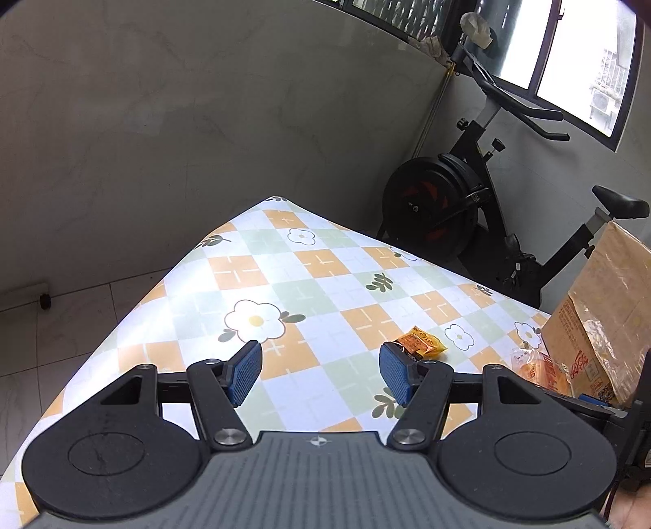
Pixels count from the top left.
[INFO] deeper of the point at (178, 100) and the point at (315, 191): the point at (315, 191)
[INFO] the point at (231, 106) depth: 79.6 centimeters
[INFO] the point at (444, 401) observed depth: 7.4 centimeters
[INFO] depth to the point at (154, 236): 90.7 centimeters
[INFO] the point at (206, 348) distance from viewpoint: 24.1 centimeters
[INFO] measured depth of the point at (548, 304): 112.7 centimeters
